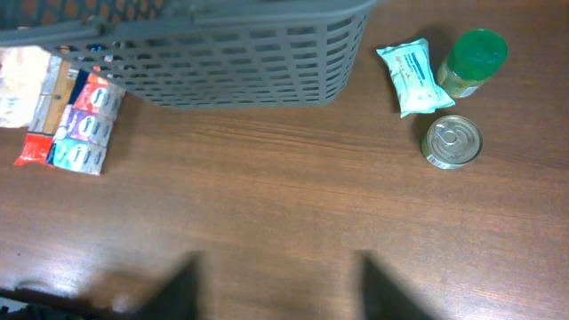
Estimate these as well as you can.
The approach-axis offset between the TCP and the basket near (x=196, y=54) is 25.5 cm.
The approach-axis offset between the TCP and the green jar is 33.9 cm.
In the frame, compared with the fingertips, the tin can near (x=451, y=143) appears higher.
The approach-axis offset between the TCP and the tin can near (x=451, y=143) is 31.8 cm.
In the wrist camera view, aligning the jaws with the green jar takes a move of 26.2 cm to the right and 3.6 cm up.
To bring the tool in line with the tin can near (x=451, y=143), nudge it right.
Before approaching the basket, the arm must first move 9.3 cm to the left and 4.5 cm up.
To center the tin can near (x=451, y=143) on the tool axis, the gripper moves 24.3 cm to the right and 8.1 cm down.
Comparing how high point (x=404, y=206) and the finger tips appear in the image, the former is higher.
